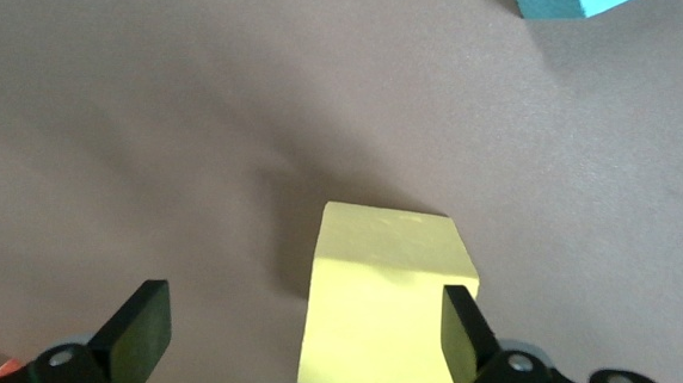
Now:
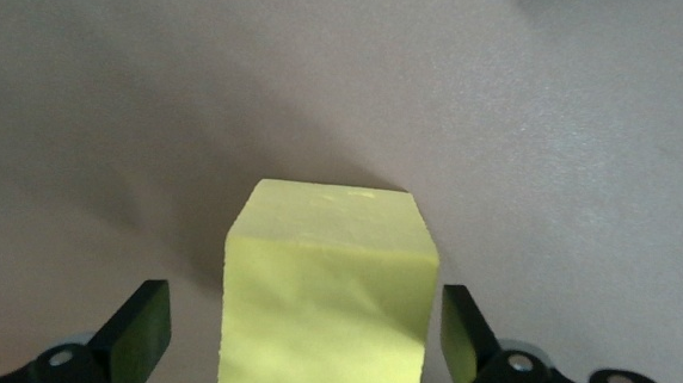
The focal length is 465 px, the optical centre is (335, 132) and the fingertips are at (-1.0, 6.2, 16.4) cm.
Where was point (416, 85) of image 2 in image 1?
[460, 129]
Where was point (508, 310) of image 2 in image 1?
[528, 318]
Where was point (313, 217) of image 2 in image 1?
[376, 240]
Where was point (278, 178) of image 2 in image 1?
[341, 201]
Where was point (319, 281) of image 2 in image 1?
[383, 294]
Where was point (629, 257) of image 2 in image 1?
[635, 278]
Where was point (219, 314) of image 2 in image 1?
[300, 314]
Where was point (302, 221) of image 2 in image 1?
[368, 243]
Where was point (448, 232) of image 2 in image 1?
[480, 250]
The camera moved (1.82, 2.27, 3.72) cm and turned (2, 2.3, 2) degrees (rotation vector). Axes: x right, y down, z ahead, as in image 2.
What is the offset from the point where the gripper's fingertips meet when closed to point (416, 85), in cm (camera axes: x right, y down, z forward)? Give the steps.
Same point in image 1: (460, 129)
Lens distortion: small
Corrected for the turn = (460, 129) rotated by (-2, -2.3, -2) degrees = (440, 141)
Disparity in y = 141 - 85 = 56 px
Pixels from centre = 141 - 132 = 9 px
Depth = (focal length * move down - pixels from centre * move ahead) / disparity = (465 * 2.27 - 9 * 3.72) / 56 = (1055.55 - 33.48) / 56 = 1022.07 / 56 = 18.3 cm
Right of the camera = (x - centre x) * depth / focal length = (416 - 335) * 18.3 / 465 = 3.2 cm
Down from the camera = (y - centre y) * depth / focal length = (85 - 132) * 18.3 / 465 = -1.8 cm
Offset = (right, down, depth) - fingertips = (3.2, -1.8, 18.3) - (-1.0, 6.2, 16.4) = (4.2, -8.0, 1.9) cm
Is that point where the fingertips would close? no
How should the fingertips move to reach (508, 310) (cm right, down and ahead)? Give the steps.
Same point in image 1: (528, 318)
Lens distortion: small
Corrected for the turn = (528, 318) rotated by (-2, -2.3, -2) degrees = (516, 327)
Disparity in y = 327 - 310 = 17 px
Pixels from centre = 327 - 132 = 195 px
Depth = (focal length * move down - pixels from centre * move ahead) / disparity = (465 * 2.27 - 195 * 3.72) / 17 = (1055.55 - 725.4) / 17 = 330.15 / 17 = 19.4 cm
Right of the camera = (x - centre x) * depth / focal length = (508 - 335) * 19.4 / 465 = 7.2 cm
Down from the camera = (y - centre y) * depth / focal length = (310 - 132) * 19.4 / 465 = 7.4 cm
Offset = (right, down, depth) - fingertips = (7.2, 7.4, 19.4) - (-1.0, 6.2, 16.4) = (8.2, 1.2, 3.0) cm
Is that point where the fingertips would close? no
